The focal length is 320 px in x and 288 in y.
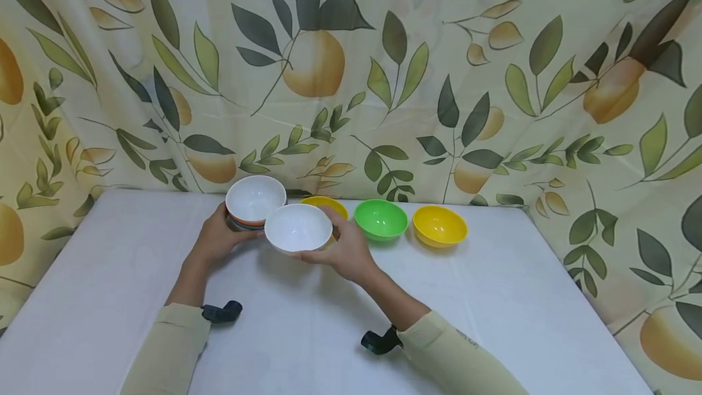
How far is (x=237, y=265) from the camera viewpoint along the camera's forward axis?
23.28 inches

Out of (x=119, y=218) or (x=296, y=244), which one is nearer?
(x=296, y=244)

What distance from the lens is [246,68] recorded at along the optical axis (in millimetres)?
487

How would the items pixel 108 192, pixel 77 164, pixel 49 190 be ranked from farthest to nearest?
pixel 108 192, pixel 77 164, pixel 49 190

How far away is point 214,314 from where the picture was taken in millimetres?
469

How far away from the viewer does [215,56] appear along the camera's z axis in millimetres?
466

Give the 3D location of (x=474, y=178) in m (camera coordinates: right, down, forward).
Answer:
(0.274, -0.047, 0.756)

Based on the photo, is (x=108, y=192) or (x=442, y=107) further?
(x=108, y=192)

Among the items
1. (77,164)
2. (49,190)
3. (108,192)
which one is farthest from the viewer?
(108,192)

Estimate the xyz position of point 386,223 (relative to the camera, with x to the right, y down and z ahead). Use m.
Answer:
(0.075, 0.062, 0.699)

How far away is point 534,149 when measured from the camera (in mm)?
718

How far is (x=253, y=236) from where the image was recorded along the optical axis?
0.577 m

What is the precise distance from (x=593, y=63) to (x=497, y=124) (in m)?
0.169

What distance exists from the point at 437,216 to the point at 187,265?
1.621 ft

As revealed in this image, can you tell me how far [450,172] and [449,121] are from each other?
0.159m

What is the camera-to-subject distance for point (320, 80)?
527 mm

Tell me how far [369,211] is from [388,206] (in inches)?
1.96

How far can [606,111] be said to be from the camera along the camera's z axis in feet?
2.035

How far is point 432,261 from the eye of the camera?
0.675 m

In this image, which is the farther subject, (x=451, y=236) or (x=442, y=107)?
(x=451, y=236)

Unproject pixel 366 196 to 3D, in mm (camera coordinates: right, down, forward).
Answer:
(34, -3, 756)

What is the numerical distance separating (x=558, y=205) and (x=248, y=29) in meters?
0.702

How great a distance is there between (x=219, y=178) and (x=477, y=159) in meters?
0.548
